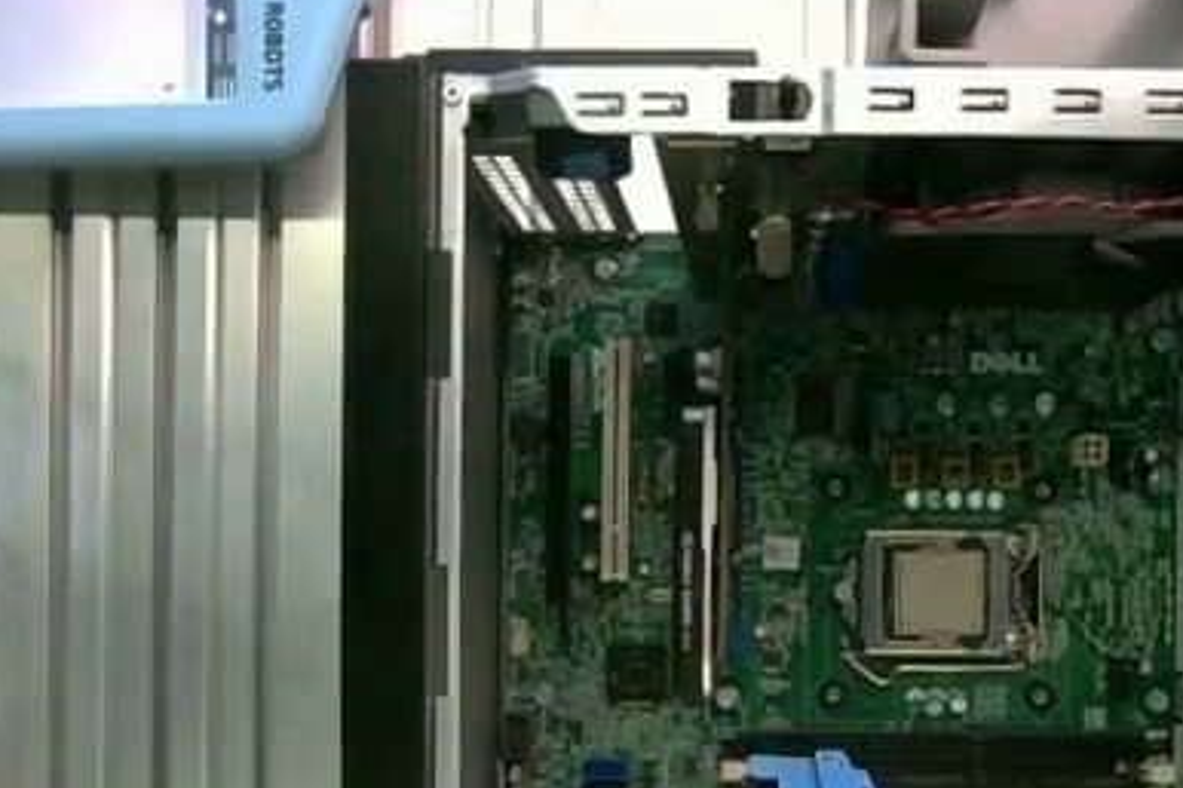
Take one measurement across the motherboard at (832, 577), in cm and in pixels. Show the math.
True span ≈ 24.2 cm
Edge pixels: (507, 577), (1175, 577)
Span in the image = 1175 − 507 = 668 px
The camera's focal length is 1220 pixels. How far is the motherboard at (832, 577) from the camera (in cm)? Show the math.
Depth = focal length × true span ÷ span in the image = 1220 × 24.2 ÷ 668 = 44.2 cm
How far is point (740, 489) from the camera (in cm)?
43.6
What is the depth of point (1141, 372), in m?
0.440
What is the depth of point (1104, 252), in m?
0.324
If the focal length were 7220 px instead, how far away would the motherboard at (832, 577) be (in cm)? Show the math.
Depth = focal length × true span ÷ span in the image = 7220 × 24.2 ÷ 668 = 261.6 cm
